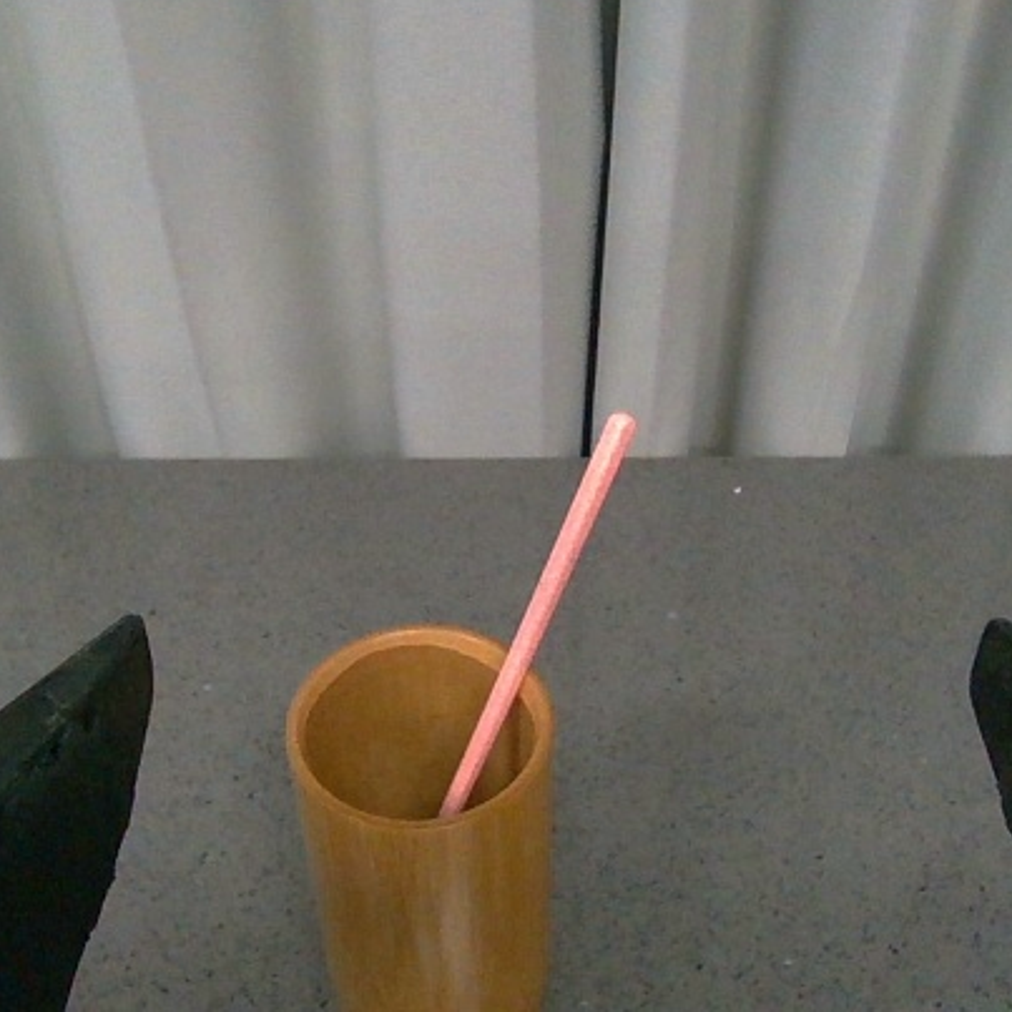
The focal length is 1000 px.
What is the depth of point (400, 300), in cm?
62.2
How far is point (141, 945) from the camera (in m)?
0.378
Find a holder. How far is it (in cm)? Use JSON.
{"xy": [420, 837], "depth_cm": 27.2}
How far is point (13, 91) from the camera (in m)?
0.586
